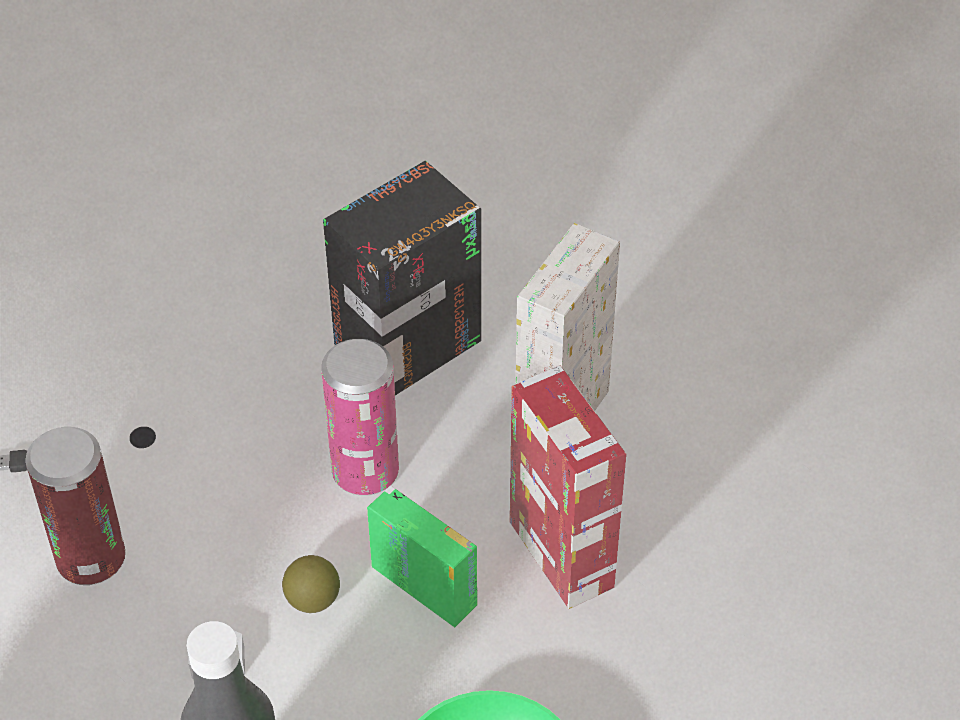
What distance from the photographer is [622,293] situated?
5.483ft

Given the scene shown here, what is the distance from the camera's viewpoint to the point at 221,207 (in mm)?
1738

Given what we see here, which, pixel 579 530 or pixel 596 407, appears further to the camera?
pixel 596 407

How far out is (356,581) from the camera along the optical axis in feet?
4.872

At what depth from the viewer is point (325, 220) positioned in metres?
1.507

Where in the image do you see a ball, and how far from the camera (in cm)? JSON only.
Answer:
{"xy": [311, 584], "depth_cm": 143.7}

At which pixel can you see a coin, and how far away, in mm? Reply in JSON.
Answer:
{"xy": [142, 437], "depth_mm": 1571}

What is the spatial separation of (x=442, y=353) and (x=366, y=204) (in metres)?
0.156

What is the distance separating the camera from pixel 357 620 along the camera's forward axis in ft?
4.799

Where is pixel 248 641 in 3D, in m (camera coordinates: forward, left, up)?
(1.451, 0.171, -0.208)

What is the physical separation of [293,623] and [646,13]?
2.472 feet

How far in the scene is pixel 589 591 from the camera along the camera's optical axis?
4.803 feet

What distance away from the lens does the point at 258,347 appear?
163.4 centimetres

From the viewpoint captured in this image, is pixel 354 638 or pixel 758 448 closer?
pixel 354 638

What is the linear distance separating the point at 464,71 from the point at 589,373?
1.434 feet

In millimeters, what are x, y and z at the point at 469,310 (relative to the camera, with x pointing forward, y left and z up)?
(1595, 9, 40)

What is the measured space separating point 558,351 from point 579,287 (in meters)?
0.051

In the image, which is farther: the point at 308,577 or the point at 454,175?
the point at 454,175

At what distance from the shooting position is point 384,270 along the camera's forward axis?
4.857 feet
